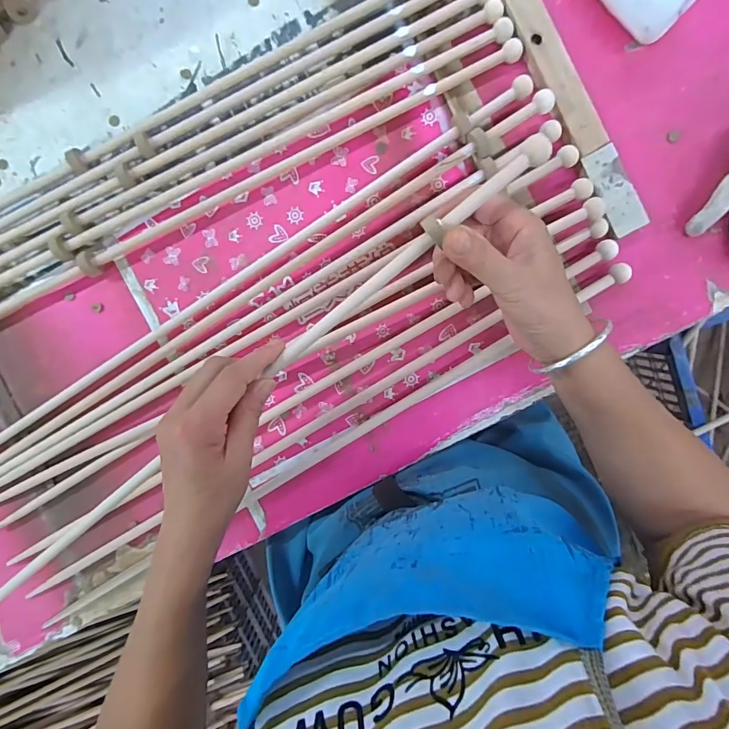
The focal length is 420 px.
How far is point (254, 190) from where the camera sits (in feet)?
1.378

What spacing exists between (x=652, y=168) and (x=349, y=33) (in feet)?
1.036

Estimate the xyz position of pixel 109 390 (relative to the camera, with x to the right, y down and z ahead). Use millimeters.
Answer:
(-266, 26, 441)

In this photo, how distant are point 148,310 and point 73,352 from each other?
0.098 meters

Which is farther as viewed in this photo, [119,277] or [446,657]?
[119,277]

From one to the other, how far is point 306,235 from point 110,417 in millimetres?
282

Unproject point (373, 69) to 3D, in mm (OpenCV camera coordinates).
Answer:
(9, -286, 398)

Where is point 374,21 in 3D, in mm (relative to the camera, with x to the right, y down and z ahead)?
(10, -327, 391)

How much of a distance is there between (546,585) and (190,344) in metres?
0.377

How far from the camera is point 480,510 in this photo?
30.7 centimetres

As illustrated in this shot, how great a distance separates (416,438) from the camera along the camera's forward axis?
1.406 ft

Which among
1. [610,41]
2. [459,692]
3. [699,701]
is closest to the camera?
[699,701]

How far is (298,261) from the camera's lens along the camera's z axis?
421 mm

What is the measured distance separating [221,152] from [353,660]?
447 millimetres

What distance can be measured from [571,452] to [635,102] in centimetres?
34.9

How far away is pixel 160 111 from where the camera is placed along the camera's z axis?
0.419 metres

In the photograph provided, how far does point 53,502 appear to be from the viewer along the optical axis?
47.3cm

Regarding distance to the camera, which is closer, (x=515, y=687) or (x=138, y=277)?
(x=515, y=687)

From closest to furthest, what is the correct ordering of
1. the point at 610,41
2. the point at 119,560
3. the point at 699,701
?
the point at 699,701
the point at 610,41
the point at 119,560

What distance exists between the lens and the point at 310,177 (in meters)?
0.416

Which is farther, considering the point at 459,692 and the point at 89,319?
the point at 89,319

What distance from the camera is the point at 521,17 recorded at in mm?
368

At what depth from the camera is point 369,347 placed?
1.401 ft
